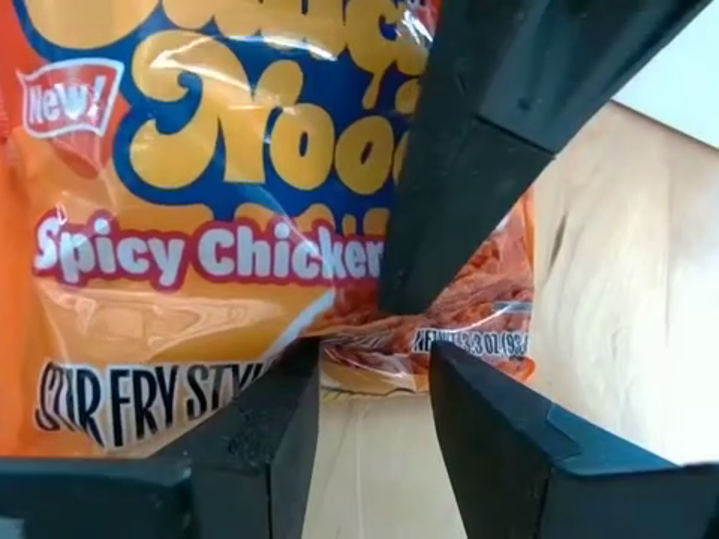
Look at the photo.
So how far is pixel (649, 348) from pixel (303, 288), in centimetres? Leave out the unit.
13.6
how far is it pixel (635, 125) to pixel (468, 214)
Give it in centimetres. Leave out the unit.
17.7
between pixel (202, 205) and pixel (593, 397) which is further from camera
pixel (593, 397)
